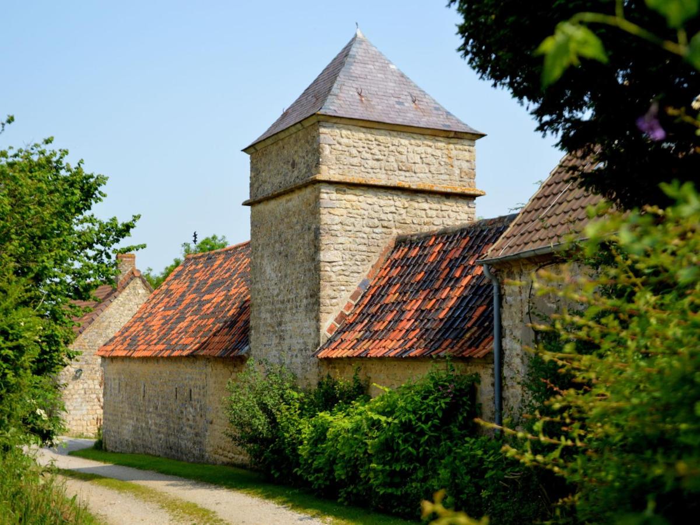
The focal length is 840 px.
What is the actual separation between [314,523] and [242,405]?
13.3 ft

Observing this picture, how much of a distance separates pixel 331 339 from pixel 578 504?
1148cm

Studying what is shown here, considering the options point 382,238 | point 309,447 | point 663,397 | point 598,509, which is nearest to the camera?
point 663,397

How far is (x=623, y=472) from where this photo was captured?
3551 mm

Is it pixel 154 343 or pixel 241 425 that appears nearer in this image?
pixel 241 425

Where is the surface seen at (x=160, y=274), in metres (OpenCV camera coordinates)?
(-15.20, 0.96, 67.25)

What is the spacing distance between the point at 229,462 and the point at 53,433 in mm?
4597

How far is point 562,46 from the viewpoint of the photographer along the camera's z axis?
2.15m

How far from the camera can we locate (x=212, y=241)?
58250mm

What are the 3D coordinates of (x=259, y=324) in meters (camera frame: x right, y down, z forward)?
(-1.90, 1.30, 17.69)

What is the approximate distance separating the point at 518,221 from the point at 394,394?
10.5 ft

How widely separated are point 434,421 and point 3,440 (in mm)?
6070

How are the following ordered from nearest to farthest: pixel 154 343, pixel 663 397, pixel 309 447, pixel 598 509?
1. pixel 663 397
2. pixel 598 509
3. pixel 309 447
4. pixel 154 343

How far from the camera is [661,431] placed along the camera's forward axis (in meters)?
3.30

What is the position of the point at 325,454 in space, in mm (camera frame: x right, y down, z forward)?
(-398, 3077, 13453)

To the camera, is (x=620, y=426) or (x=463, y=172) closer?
(x=620, y=426)

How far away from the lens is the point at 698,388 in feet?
9.77

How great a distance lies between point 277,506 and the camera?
12992 mm

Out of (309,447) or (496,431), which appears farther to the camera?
(309,447)

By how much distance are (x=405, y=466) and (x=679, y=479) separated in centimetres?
888

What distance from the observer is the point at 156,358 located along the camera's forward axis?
73.7 feet

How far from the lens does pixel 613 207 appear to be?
30.1ft

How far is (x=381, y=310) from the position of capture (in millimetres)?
15094
